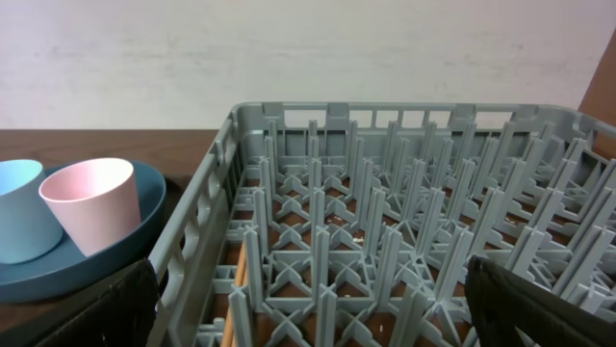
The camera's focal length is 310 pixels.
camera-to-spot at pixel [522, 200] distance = 16.1 inches.
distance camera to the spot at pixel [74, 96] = 22.5 inches.
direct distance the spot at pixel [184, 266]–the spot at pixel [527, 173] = 17.3 inches.
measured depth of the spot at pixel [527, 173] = 16.5 inches.
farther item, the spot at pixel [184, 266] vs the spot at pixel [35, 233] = The spot at pixel [35, 233].
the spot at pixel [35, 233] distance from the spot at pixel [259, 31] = 16.2 inches.
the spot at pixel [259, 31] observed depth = 20.4 inches.
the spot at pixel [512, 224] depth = 14.2 inches.
